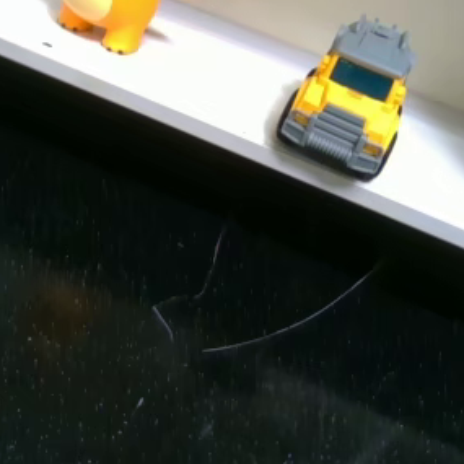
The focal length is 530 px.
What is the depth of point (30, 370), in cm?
25.5
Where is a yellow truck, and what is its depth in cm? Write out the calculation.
Location: (341, 118)
Opposite edges: (313, 71), (402, 115)
Span in pixels = sqrt((402 - 313)^2 + (115 - 71)^2) = 99 px
Real span: about 5.3 cm
Distance from the camera = focal length * real span / span in pixels = 530 * 5.3 / 99 = 28.4 cm
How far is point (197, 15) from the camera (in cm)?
46.1
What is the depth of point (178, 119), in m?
0.315
